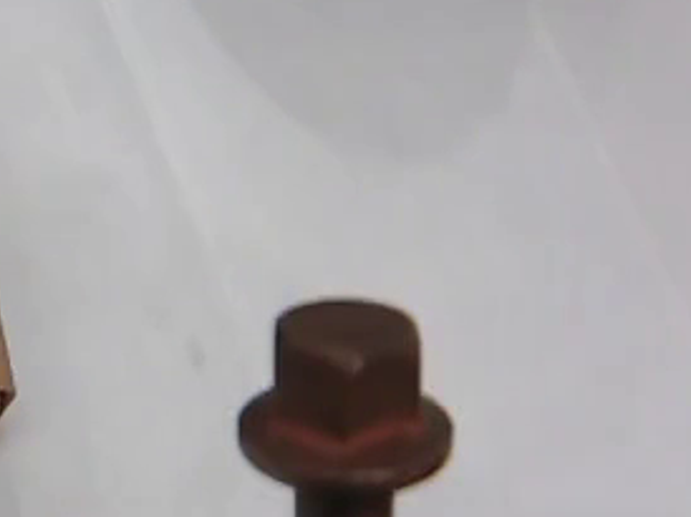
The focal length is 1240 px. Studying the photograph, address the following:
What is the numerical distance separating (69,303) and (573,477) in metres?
0.207

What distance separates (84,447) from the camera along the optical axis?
38.6cm

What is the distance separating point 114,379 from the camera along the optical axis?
40.3 centimetres

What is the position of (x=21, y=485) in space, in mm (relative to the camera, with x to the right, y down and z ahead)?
(-97, 68, 369)

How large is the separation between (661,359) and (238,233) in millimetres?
206

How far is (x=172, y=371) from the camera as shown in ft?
1.365

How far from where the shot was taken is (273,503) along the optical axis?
415 millimetres

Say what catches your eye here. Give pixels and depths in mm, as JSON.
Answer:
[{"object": "bolt", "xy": [341, 424], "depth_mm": 98}]

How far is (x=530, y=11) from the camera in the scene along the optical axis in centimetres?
63.3

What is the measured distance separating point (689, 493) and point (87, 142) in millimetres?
280

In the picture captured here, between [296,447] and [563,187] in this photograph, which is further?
[563,187]

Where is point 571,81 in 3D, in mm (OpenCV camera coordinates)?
(111, -87, 621)

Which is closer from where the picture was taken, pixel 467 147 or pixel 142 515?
pixel 142 515

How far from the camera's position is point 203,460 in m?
0.408

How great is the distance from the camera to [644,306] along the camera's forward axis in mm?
560

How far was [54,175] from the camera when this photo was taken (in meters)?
0.428

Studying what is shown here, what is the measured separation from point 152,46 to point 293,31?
72 mm
